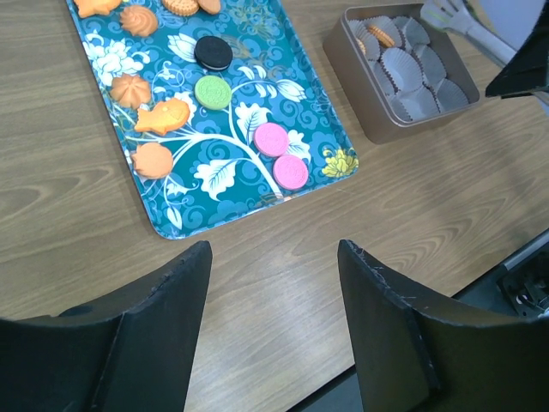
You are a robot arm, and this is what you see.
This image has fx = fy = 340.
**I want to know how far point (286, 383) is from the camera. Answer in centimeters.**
34.3 cm

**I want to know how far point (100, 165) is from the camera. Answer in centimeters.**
34.2 cm

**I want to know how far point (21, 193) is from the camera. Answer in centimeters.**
31.1 cm

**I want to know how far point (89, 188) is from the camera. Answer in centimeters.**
33.2 cm

